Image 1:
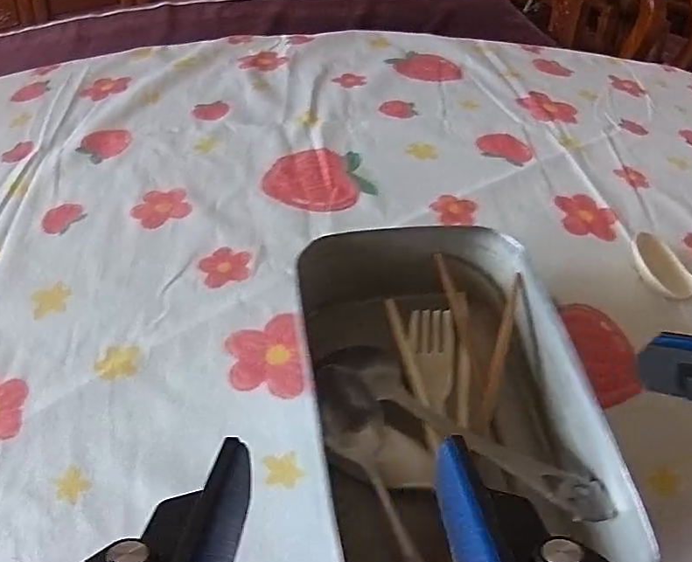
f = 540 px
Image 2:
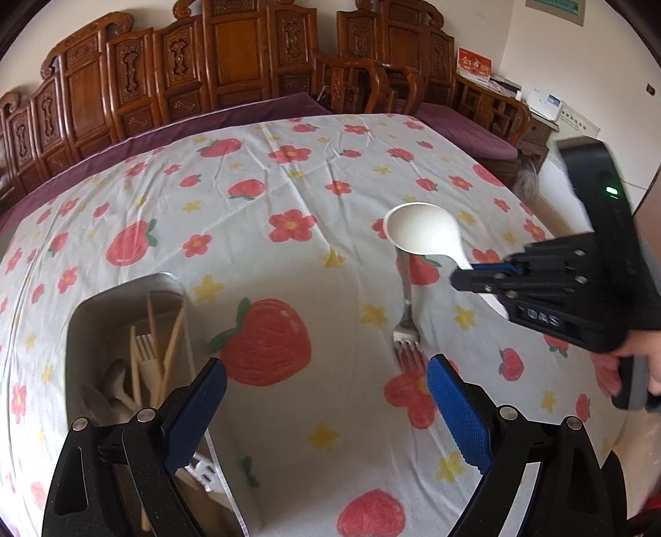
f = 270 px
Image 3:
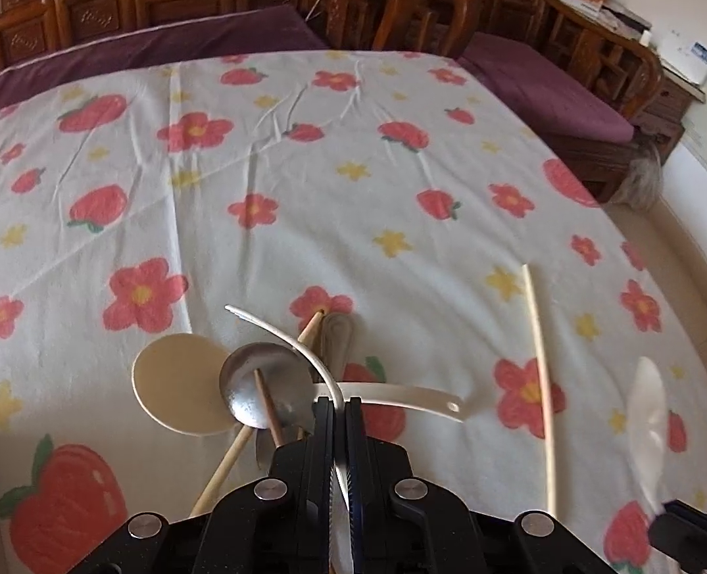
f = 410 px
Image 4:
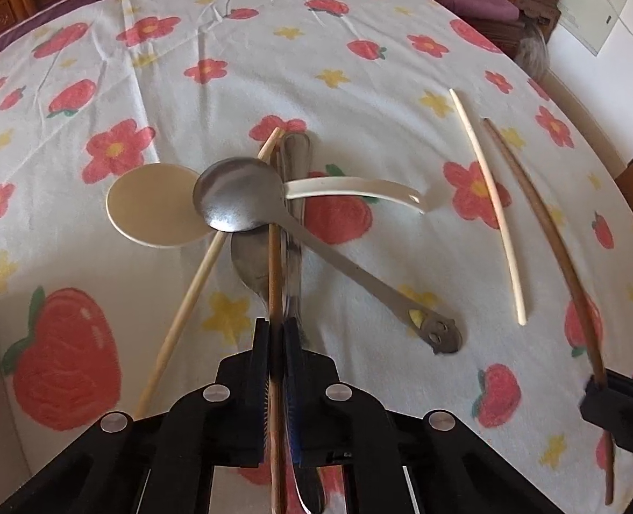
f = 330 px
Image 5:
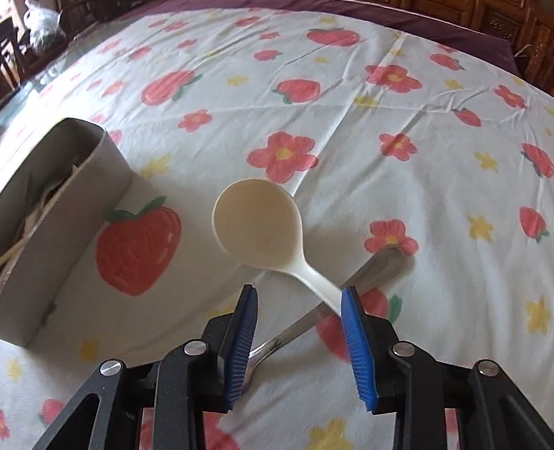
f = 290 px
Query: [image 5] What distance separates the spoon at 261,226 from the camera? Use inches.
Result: About 7.1 inches.
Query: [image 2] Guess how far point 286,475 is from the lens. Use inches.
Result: Point 286,475 sits about 5.6 inches away.
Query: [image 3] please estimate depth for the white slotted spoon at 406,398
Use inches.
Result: About 7.5 inches.
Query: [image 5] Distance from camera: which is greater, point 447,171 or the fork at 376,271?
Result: Farther: point 447,171
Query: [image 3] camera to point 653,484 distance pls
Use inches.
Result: Its depth is about 7.7 inches.
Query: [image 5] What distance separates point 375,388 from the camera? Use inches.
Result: Depth: 2.5 inches.
